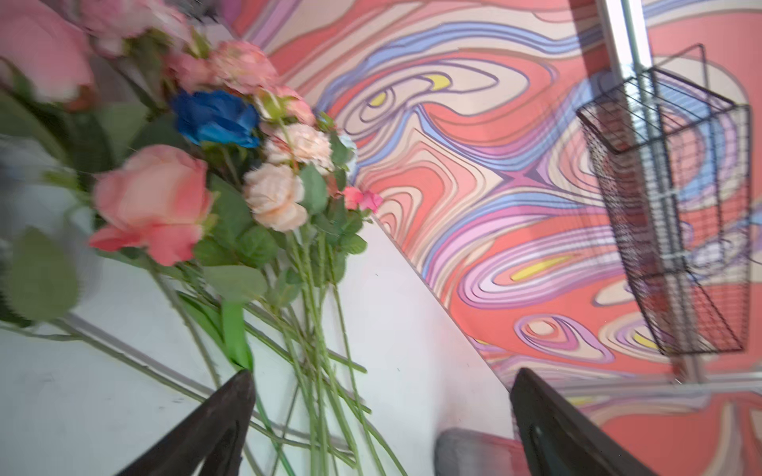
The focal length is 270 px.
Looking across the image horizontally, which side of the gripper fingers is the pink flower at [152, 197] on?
left

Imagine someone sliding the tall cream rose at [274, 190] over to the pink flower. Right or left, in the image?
left

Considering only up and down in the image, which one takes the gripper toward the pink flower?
up

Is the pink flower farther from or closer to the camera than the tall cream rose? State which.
closer

